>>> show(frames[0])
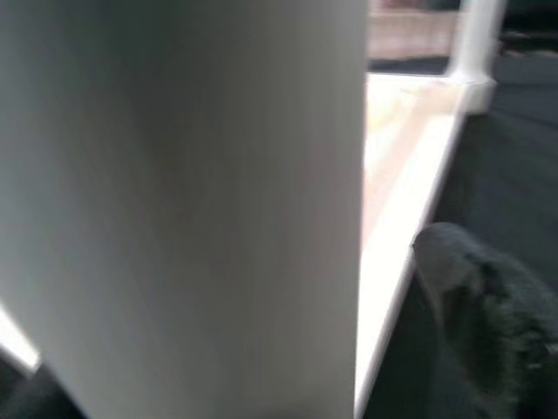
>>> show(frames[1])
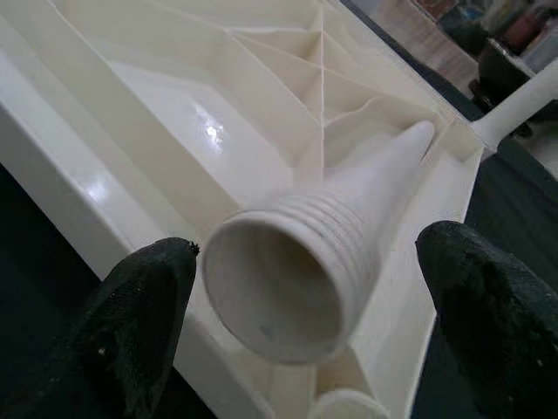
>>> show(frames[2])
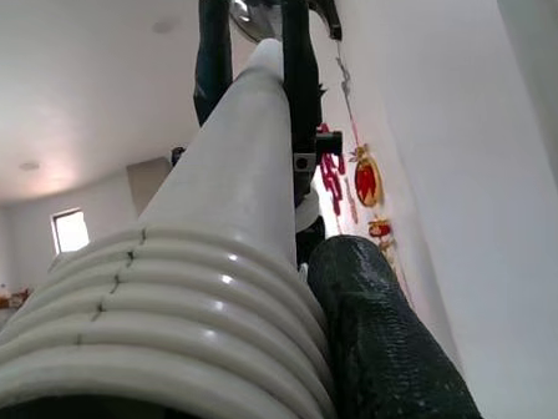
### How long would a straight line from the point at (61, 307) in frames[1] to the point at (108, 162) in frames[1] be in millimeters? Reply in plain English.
approx 55 mm

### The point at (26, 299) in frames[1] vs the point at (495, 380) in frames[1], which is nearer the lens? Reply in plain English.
It looks like the point at (495, 380) in frames[1] is nearer.

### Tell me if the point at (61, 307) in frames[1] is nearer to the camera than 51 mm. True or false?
False.

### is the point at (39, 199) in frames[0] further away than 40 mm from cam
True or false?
True.

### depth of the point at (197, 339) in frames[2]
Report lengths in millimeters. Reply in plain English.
It's roughly 60 mm from the lens.

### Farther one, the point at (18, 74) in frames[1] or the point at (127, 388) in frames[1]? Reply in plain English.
The point at (18, 74) in frames[1] is deeper.

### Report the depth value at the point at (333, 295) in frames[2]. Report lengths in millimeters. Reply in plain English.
About 74 mm from the camera.

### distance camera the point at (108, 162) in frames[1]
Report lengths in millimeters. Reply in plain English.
Around 136 mm.

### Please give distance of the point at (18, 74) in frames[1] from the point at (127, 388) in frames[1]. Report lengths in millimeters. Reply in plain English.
Around 133 mm.

